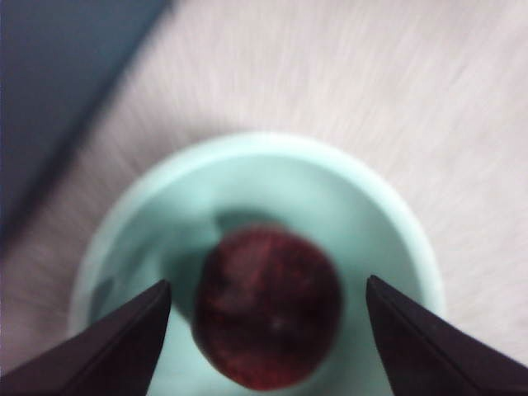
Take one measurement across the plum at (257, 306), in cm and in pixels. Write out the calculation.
Physical size: about 5.2 cm
Edge pixels: (196, 292), (338, 325)
Size in pixels = sqrt((338 - 196)^2 + (325 - 292)^2) = 146 px
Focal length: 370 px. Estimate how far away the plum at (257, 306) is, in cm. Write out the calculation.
Depth = focal length * physical size / size in pixels = 370 * 5.2 / 146 = 13.2 cm
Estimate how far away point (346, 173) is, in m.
0.139
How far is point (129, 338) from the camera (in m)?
0.093
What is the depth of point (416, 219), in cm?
19.5
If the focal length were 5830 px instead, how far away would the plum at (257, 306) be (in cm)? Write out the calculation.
Depth = focal length * physical size / size in pixels = 5830 * 5.2 / 146 = 207.6 cm
